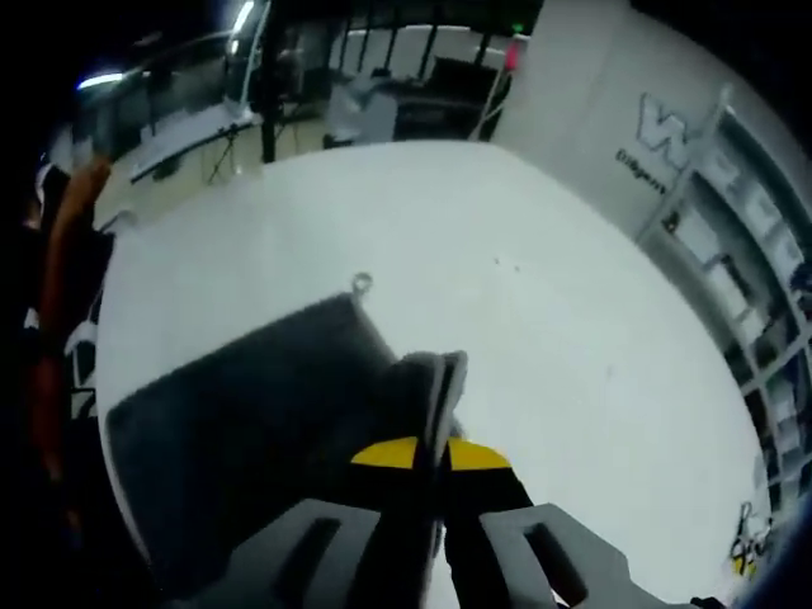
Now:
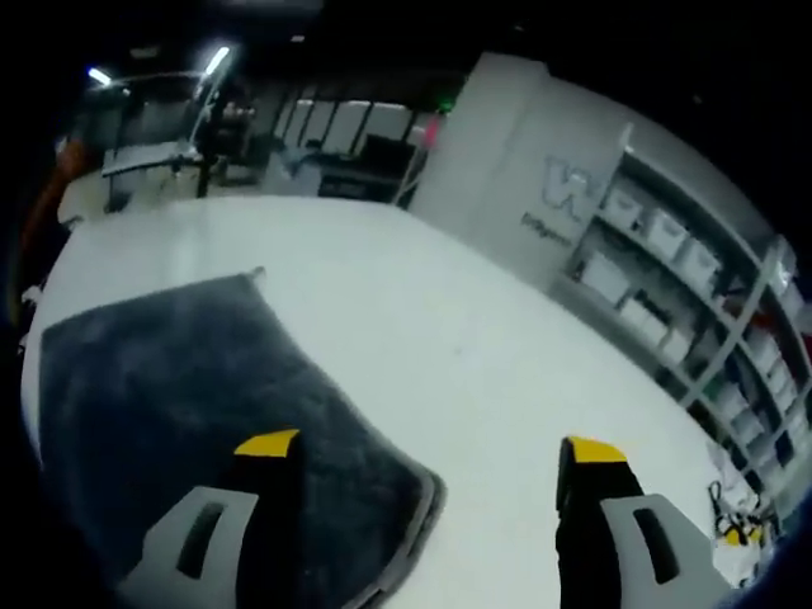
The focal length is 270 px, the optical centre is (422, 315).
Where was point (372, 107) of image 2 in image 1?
[435, 30]
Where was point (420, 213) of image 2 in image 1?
[507, 144]
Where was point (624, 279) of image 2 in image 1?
[715, 242]
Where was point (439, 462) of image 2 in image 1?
[591, 508]
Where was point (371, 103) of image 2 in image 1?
[433, 26]
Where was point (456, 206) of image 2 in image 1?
[546, 134]
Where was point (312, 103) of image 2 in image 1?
[366, 32]
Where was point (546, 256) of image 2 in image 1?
[640, 200]
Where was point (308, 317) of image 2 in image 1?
[474, 356]
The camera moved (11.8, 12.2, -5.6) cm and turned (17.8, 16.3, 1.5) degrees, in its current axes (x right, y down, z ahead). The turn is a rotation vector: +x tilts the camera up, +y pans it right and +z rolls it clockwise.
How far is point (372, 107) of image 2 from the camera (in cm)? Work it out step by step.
Same point in image 1: (435, 30)
Lens distortion: too large to triangulate
Depth ≈ 326.7 cm
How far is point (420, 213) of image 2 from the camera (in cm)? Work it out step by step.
Same point in image 1: (507, 144)
Lens distortion: too large to triangulate
Depth ≈ 269.6 cm
